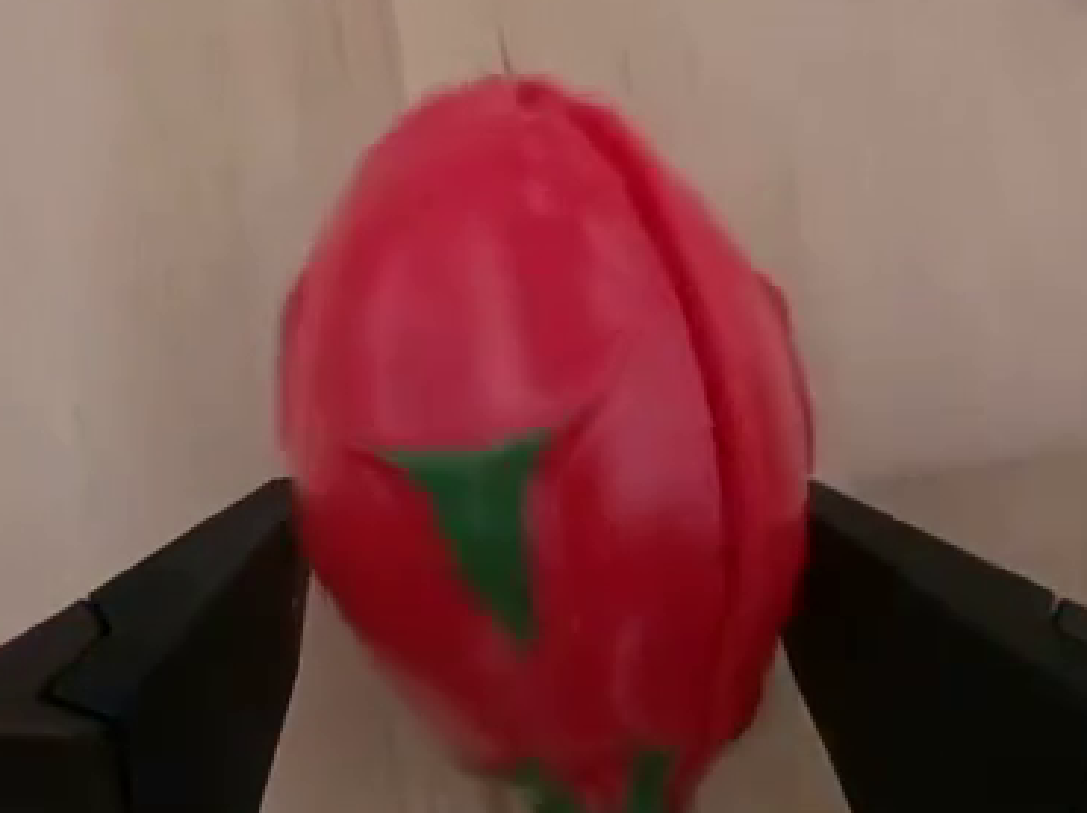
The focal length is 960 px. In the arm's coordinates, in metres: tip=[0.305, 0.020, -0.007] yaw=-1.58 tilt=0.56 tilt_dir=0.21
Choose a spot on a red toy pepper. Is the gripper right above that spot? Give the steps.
Red toy pepper: at (546, 452)
Where the gripper would land: (558, 515)
Offset right in the image ≈ 0.001 m
Offset up in the image ≈ 0.004 m
Image right, in the arm's axes = (cos(yaw), sin(yaw)) = (cos(-1.58), sin(-1.58)) = (-0.009, -1.000)
Image up, in the arm's axes = (-sin(yaw), cos(yaw)) = (1.000, -0.009)
Move = offset right × image right + offset up × image up = 0.001 × (-0.009, -1.000) + 0.004 × (1.000, -0.009) = (0.004, -0.001) m
Target = tip + move = (0.305, 0.020) + (0.004, -0.001) = (0.309, 0.019) m
Distance to move = √(0.004² + (-0.001)²) = 0.004 m
Lined up (within 0.02 m)? 0.004 < 0.02, so yes
